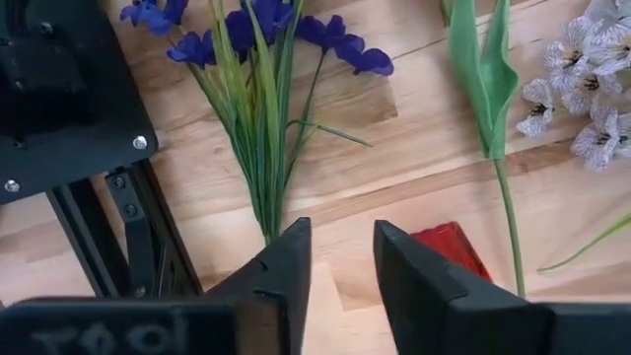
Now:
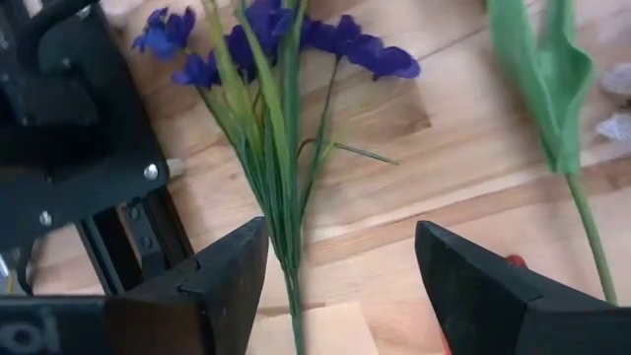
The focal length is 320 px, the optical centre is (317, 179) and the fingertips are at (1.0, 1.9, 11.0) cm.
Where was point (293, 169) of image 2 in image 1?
[281, 146]
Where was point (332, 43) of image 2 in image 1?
[321, 38]
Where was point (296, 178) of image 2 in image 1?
[283, 155]
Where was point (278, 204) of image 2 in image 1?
[265, 178]
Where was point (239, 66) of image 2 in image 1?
[235, 49]
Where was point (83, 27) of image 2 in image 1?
out of view
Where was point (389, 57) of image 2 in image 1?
[371, 56]
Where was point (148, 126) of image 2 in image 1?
[137, 96]
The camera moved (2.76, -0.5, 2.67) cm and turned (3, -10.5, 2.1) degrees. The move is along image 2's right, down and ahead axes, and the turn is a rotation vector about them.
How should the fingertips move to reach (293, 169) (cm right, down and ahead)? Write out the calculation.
Match in image 1: (281, 146)
Lens distortion: small
With the camera's turn undone = (281, 146) rotated by (-3, 10.5, -2.1) degrees = (339, 163)
Shift in x = 339 - 293 = 46 px
Pixels from centre = 339 - 317 = 22 px
Depth = (focal length * move right - pixels from centre * move ahead) / shift = (320 * 2.76 - 22 * 2.67) / 46 = (883.2 - 58.74) / 46 = 824.46 / 46 = 17.9 cm
Right of the camera = (x - centre x) * depth / focal length = (293 - 317) * 17.9 / 320 = -1.3 cm
Down from the camera = (y - centre y) * depth / focal length = (169 - 179) * 17.9 / 320 = -0.6 cm
From the fingertips = (right, down, depth) - fingertips = (-1.3, -0.6, 17.9) - (1.0, 1.9, 11.0) = (-2.3, -2.5, 6.9) cm
Would closing now pinch that exact spot? no
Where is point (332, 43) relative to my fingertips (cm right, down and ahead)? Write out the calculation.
Match in image 1: (321, 38)
Lens distortion: small
With the camera's turn undone = (321, 38) rotated by (-3, 10.5, -2.1) degrees = (375, 54)
Shift in x = 375 - 332 = 43 px
Pixels from centre = 375 - 317 = 58 px
Depth = (focal length * move right - pixels from centre * move ahead) / shift = (320 * 2.76 - 58 * 2.67) / 43 = (883.2 - 154.86) / 43 = 728.34 / 43 = 16.9 cm
Right of the camera = (x - centre x) * depth / focal length = (332 - 317) * 16.9 / 320 = 0.8 cm
Down from the camera = (y - centre y) * depth / focal length = (43 - 179) * 16.9 / 320 = -7.2 cm
From the fingertips = (right, down, depth) - fingertips = (0.8, -7.2, 16.9) - (1.0, 1.9, 11.0) = (-0.2, -9.1, 5.9) cm
Would closing now pinch that exact spot? no
